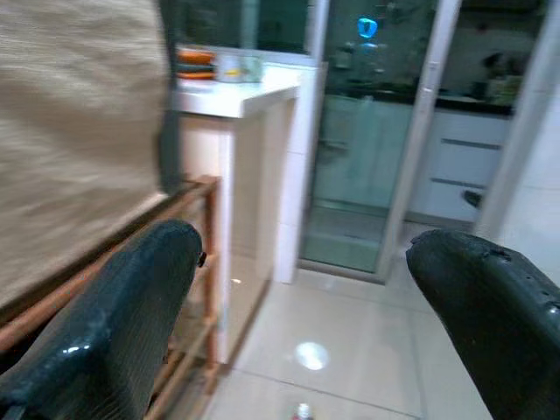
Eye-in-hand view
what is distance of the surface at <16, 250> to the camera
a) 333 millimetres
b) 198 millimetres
a
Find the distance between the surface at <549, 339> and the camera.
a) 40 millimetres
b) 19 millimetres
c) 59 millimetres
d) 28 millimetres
c
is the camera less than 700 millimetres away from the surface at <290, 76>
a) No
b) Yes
a
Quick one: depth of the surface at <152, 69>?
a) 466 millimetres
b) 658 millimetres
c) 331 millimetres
a
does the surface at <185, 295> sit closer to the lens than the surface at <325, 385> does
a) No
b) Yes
b
